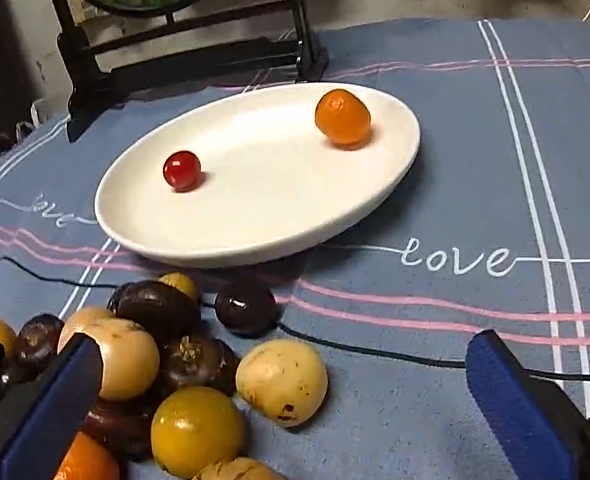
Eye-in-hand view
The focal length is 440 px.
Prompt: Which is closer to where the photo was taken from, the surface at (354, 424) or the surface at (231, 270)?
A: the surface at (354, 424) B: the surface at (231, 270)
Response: A

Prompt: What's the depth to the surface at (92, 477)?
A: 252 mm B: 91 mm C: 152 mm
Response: C

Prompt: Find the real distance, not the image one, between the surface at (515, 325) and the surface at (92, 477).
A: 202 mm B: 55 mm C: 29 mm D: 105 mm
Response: A

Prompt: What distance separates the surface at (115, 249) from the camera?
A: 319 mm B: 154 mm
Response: A

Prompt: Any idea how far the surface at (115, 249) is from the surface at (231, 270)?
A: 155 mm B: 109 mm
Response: B

